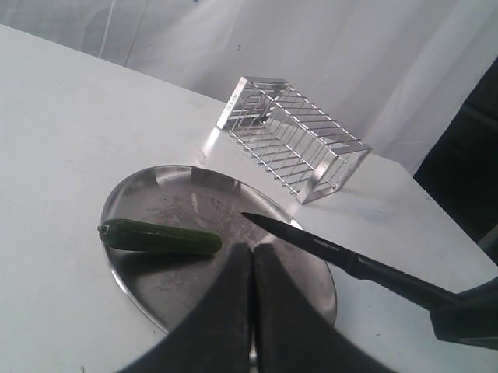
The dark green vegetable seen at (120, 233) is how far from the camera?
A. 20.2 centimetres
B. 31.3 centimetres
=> B
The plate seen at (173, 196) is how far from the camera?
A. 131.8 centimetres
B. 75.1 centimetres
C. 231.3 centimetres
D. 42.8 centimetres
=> D
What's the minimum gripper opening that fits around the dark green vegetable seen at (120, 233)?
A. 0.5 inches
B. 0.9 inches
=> B
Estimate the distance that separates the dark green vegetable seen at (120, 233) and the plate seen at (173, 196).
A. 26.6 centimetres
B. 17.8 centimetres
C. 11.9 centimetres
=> C
